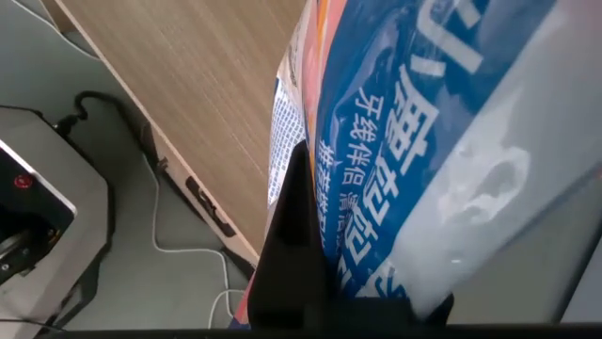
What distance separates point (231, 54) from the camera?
1.250 ft

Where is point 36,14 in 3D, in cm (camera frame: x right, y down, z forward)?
(-78.8, -45.8, 91.0)

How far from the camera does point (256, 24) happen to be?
1.314ft

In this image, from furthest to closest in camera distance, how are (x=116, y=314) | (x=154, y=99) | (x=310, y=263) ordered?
(x=116, y=314) → (x=154, y=99) → (x=310, y=263)

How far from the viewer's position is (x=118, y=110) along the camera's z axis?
3.138 feet

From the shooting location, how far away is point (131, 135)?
0.962 metres

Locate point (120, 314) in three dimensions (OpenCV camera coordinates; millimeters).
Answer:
(-520, 425, 882)

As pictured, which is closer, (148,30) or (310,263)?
(310,263)

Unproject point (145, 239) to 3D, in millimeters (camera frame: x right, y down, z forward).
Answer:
(-473, 221, 935)

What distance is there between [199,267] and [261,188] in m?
0.731

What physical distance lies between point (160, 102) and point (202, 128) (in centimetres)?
5.3

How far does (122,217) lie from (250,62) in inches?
30.15

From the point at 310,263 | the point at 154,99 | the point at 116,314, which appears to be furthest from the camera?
the point at 116,314

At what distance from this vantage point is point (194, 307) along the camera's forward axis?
3.145ft

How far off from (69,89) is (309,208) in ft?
3.646

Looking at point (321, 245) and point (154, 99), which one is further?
point (154, 99)

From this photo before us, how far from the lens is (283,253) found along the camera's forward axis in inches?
2.87

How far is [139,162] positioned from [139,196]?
4.20 inches

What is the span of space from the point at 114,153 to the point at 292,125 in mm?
1001

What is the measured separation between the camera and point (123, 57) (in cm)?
33.2

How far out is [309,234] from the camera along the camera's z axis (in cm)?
7.8

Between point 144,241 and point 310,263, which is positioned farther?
point 144,241

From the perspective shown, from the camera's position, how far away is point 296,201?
0.272 feet
